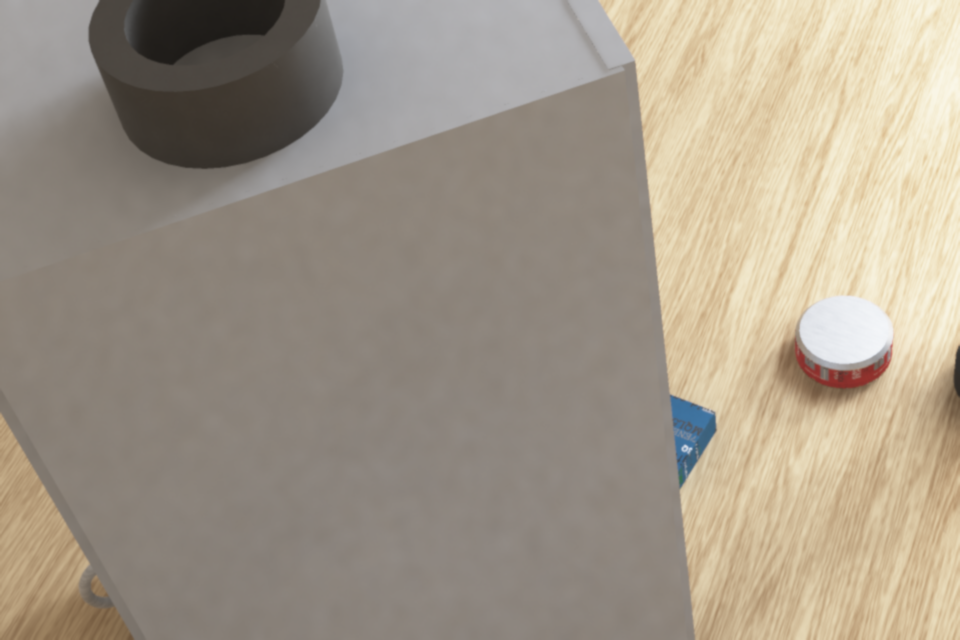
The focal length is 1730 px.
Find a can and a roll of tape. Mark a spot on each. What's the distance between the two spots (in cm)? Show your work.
Can: at (844, 342), depth ~ 151.6 cm
Roll of tape: at (221, 94), depth ~ 76.3 cm
Gap in the image plane ~ 44.9 cm
Depth gap = 151.6 - 76.3 = 75.3 cm
Straight-line distance = sqrt(gap in the image plane**2 + depth gap**2) = sqrt(44.9**2 + 75.3**2) = 87.7 cm
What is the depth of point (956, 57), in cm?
177.5
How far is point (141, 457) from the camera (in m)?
0.88
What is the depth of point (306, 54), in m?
0.78
